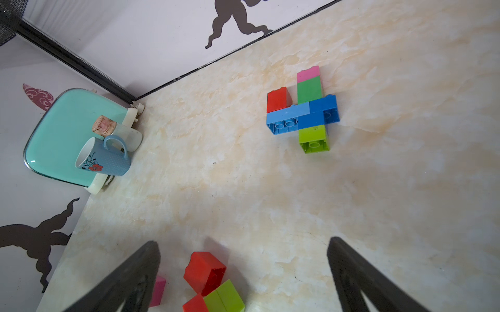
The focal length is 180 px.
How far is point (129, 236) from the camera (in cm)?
38.6
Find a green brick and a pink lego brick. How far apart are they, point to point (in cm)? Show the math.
Green brick: pixel (313, 137), depth ≈ 21.6 cm
Pink lego brick: pixel (311, 73), depth ≈ 25.8 cm
Gap in the image plane ≈ 9.2 cm
Depth gap = 25.8 − 21.6 = 4.2 cm
Total distance = √(gap in the image plane² + depth gap²) = √(9.2² + 4.2²) = 10.1 cm
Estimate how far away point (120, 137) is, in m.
0.498
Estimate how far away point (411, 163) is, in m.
0.180
